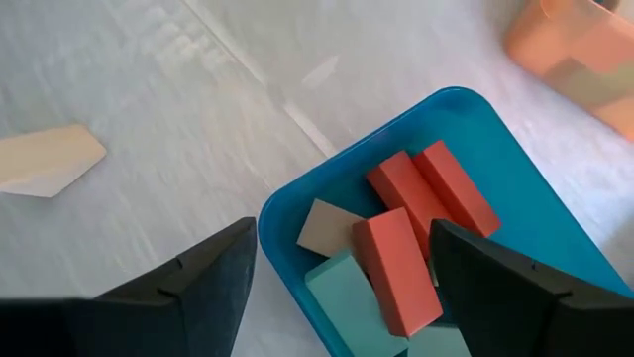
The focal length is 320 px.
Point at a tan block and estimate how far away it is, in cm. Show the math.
Position in the image: (47, 157)
Opposite edges: (45, 131), (57, 192)
Span in pixels = √((57 - 45)² + (192 - 131)²) = 62 px
Real span ≈ 3.7 cm
Depth = focal length × real span / span in pixels = 320 × 3.7 / 62 = 19.1 cm
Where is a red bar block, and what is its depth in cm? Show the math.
Position in the image: (383, 241)
Opposite edges: (376, 217), (418, 331)
Span in pixels = √((418 - 376)² + (331 - 217)²) = 121 px
Real span ≈ 6.0 cm
Depth = focal length × real span / span in pixels = 320 × 6.0 / 121 = 15.9 cm
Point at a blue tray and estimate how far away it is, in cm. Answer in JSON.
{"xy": [454, 118], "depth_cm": 17.1}
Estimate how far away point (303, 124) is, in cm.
21.9
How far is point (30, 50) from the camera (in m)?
0.216
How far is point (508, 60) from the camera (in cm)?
23.8
